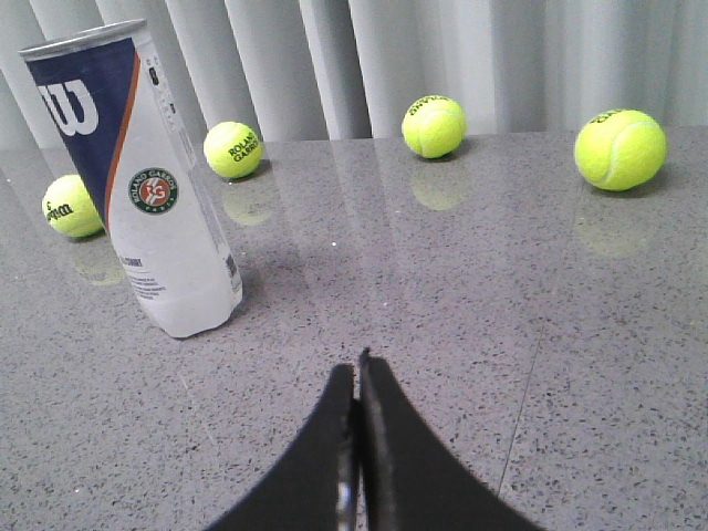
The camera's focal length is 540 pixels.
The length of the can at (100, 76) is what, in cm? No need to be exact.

Roughly 21 centimetres at its longest.

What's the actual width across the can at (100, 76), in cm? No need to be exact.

Something like 7 centimetres.

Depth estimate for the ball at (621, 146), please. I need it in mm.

I'd say 430 millimetres.

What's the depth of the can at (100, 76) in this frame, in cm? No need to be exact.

30 centimetres.

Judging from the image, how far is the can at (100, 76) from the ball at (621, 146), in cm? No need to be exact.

I get 37 centimetres.

